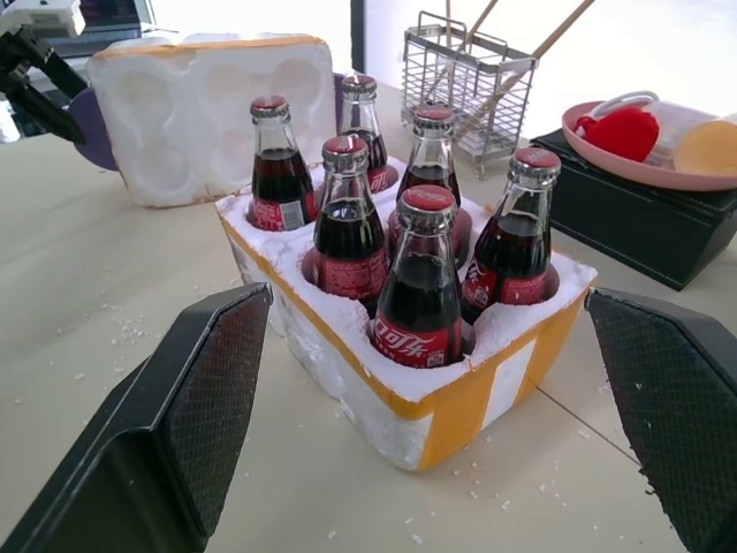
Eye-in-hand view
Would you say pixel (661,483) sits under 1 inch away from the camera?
No.
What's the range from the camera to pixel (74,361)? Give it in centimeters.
36.9 centimeters from the camera.
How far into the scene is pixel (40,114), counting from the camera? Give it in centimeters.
The depth is 43.9 centimeters.
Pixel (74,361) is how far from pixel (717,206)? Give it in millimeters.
Approximately 567 millimeters.
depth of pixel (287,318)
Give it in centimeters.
Somewhere near 33.3 centimeters.
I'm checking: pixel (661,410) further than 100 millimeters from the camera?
No.
